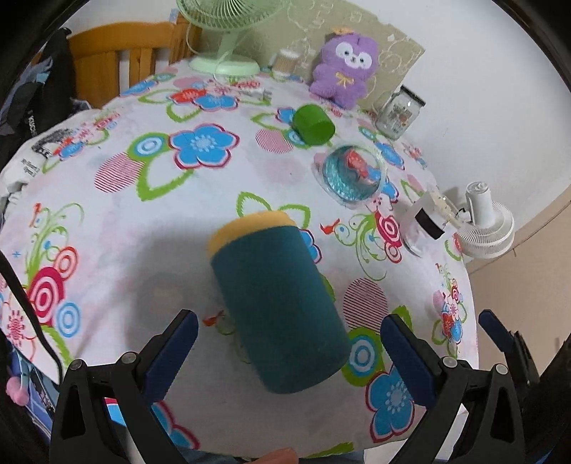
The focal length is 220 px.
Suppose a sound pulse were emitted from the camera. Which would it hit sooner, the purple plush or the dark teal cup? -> the dark teal cup
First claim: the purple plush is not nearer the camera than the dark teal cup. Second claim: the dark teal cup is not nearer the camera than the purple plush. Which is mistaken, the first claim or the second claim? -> the second claim
